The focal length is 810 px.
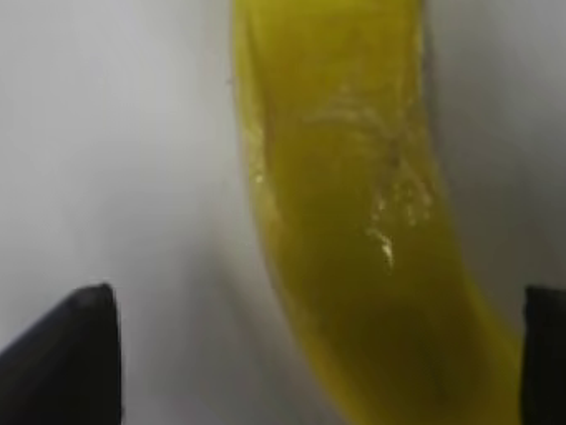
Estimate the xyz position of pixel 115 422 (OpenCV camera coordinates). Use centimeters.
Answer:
(-2.4, 3.0, 12.1)

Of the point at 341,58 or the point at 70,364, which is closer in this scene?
the point at 70,364

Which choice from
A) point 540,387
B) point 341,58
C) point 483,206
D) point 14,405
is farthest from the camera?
point 483,206

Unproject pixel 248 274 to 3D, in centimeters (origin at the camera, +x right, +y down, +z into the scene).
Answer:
(-0.7, 1.2, 16.0)

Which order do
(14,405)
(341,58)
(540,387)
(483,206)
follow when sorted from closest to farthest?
(14,405), (540,387), (341,58), (483,206)

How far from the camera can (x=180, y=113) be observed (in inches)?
6.00

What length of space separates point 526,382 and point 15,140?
0.098 metres

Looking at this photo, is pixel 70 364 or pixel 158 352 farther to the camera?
pixel 158 352

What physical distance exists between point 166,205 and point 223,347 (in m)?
0.030

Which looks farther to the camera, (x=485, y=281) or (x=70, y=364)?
(x=485, y=281)

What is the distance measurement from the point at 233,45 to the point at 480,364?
71mm

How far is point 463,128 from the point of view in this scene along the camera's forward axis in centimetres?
15.5

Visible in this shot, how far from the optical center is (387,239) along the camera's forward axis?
0.464 ft

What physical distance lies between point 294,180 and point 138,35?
40 mm

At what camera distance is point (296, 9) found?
13.8 centimetres

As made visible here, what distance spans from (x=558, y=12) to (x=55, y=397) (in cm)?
11.1

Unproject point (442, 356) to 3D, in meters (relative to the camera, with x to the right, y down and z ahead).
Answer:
(0.028, 0.025, 0.145)

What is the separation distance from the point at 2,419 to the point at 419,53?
0.309 feet

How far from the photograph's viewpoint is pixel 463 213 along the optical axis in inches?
6.26

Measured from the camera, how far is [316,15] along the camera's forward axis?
0.138 metres

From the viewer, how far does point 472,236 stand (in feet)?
0.526

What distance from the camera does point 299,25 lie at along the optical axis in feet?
0.453

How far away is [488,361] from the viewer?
0.147 meters
